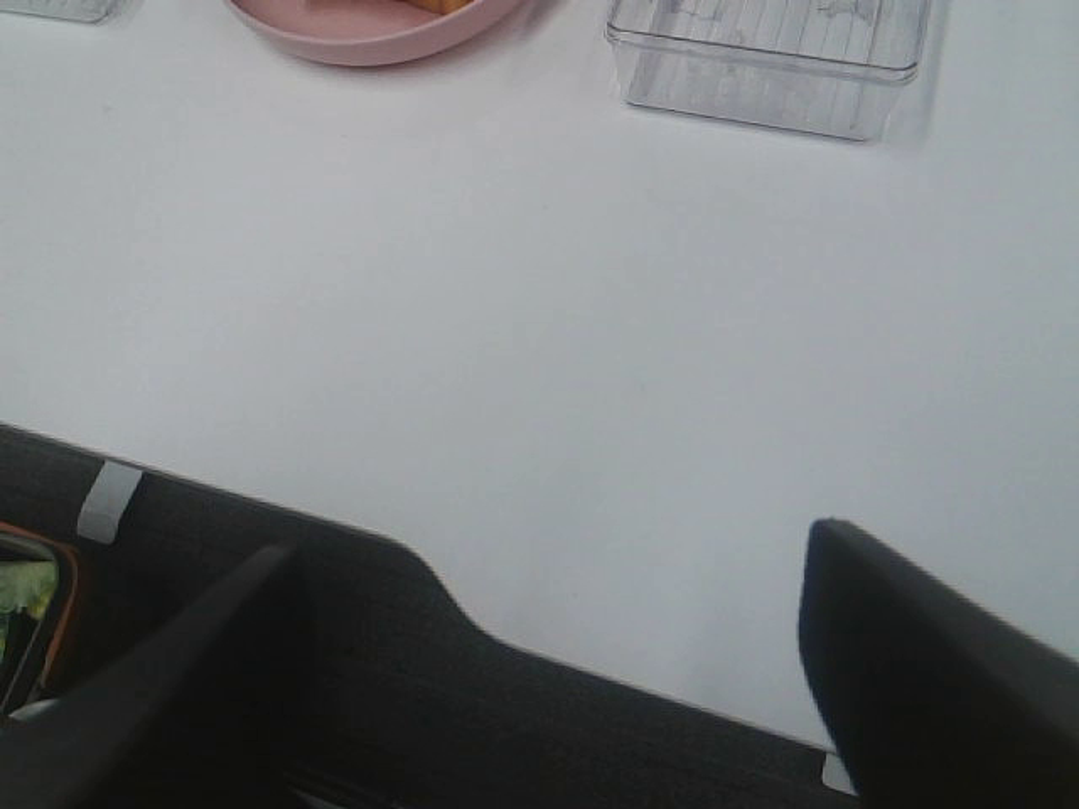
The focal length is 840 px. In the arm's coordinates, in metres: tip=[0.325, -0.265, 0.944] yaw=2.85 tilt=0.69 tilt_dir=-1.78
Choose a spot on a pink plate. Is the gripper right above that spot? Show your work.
Pink plate: pixel (334, 32)
Spot straight below the gripper: (574, 660)
Gap right in the image ≈ -0.120 m
Gap up in the image ≈ 0.314 m
Image right, in the arm's axes = (cos(yaw), sin(yaw)) = (cos(2.85), sin(2.85)) = (-0.958, 0.287)
Image up, in the arm's axes = (-sin(yaw), cos(yaw)) = (-0.287, -0.958)
Move = gap right × image right + gap up × image up = -0.120 × (-0.958, 0.287) + 0.314 × (-0.287, -0.958) = (0.025, -0.335) m
Goal = tip + move = (0.325, -0.265) + (0.025, -0.335) = (0.350, -0.600) m
Length of the move = √(0.025² + (-0.335)²) = 0.336 m
Lined up (within 0.02 m)? 0.336 ≥ 0.02, so no
